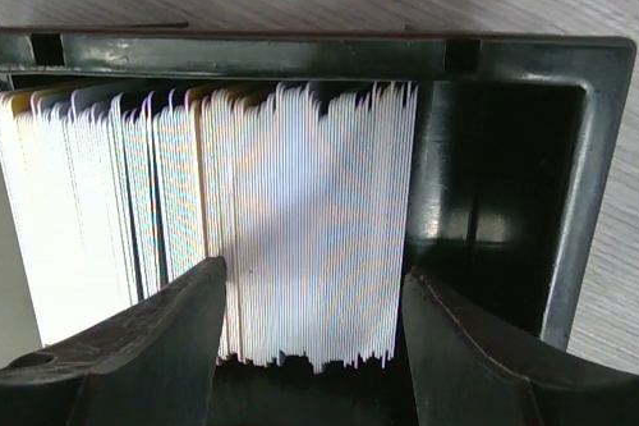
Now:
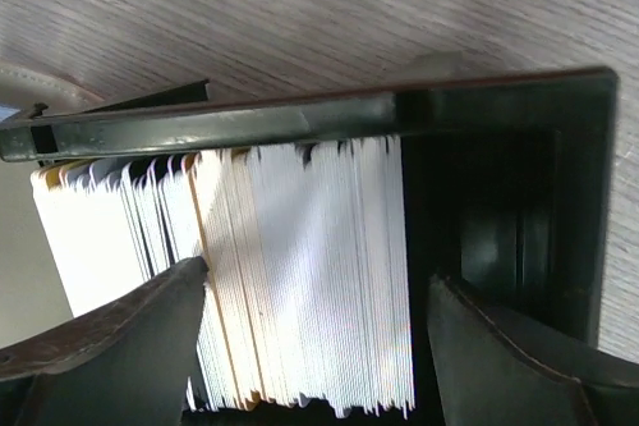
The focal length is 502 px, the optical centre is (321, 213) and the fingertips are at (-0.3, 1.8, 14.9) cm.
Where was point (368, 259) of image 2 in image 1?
[370, 215]
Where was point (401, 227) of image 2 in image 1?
[406, 182]
